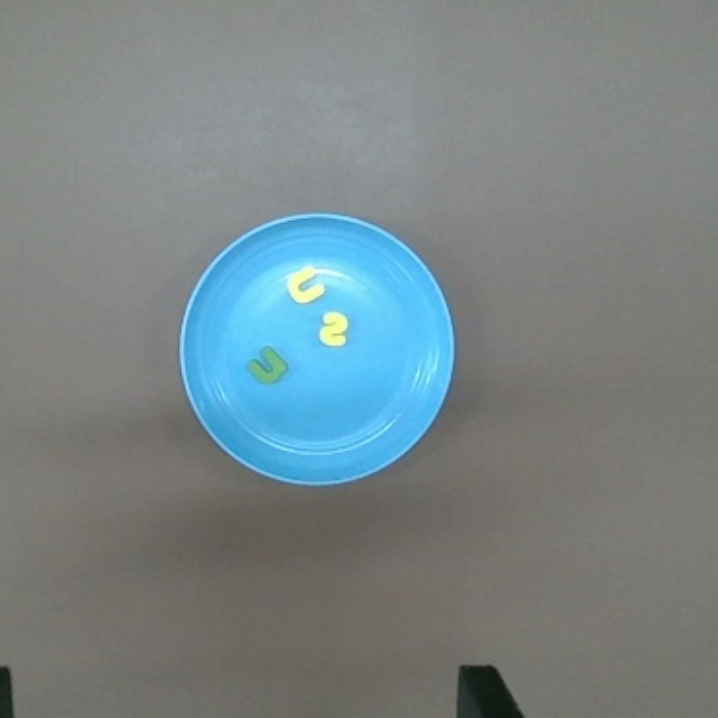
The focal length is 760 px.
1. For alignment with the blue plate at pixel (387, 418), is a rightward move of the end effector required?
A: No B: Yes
B
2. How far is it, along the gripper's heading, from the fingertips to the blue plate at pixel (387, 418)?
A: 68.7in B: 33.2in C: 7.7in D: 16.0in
D
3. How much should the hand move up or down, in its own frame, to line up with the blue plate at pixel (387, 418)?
0.4in up
